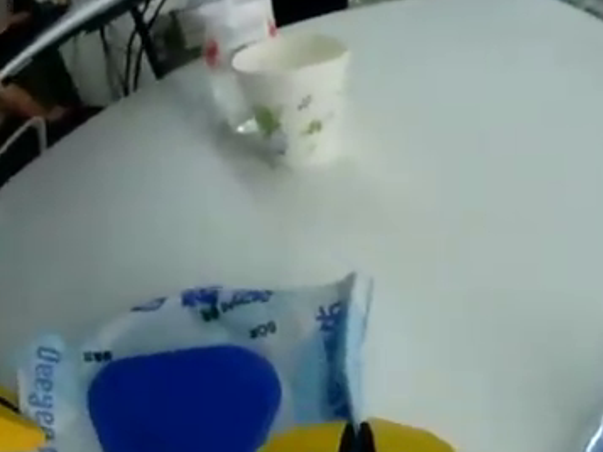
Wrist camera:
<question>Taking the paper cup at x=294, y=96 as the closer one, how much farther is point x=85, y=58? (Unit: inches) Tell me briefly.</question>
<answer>The gap is 43.5 inches.</answer>
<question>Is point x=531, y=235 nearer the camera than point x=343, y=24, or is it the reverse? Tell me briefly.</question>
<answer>Point x=531, y=235 is closer to the camera.</answer>
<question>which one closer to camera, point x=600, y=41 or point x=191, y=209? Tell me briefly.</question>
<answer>The closer one is point x=191, y=209.</answer>
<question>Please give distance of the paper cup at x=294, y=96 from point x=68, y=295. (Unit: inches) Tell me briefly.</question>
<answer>Straight line: 8.2 inches.</answer>
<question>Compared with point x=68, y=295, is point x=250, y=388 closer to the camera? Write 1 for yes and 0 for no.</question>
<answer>1</answer>
